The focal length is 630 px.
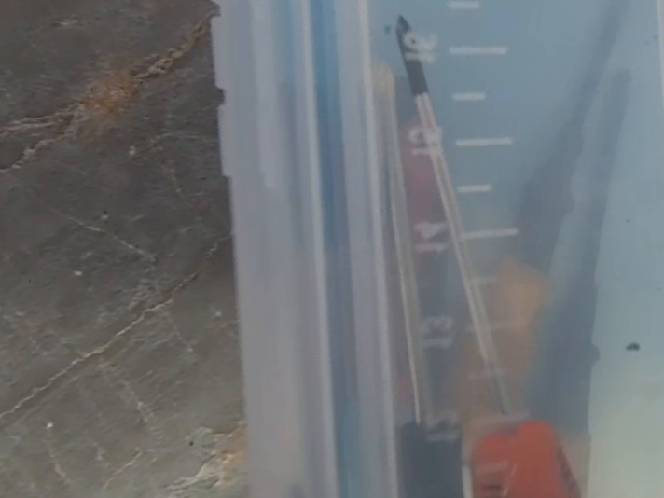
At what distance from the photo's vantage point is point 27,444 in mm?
212

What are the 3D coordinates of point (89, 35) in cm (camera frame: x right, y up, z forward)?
(-6.3, 5.7, 20.5)

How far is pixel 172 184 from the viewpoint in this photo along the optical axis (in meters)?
0.20

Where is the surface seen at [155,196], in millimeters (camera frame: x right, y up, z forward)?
(-46, 15, 205)

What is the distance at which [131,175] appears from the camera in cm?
20.6

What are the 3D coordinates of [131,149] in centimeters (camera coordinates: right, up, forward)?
(-5.3, 2.7, 20.5)

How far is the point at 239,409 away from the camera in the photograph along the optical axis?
0.20 m

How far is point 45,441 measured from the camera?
211 millimetres

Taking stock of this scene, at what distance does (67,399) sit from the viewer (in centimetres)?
21.0

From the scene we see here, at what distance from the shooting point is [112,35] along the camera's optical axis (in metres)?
0.20

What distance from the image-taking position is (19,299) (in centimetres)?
21.0

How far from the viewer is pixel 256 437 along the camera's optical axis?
202 mm
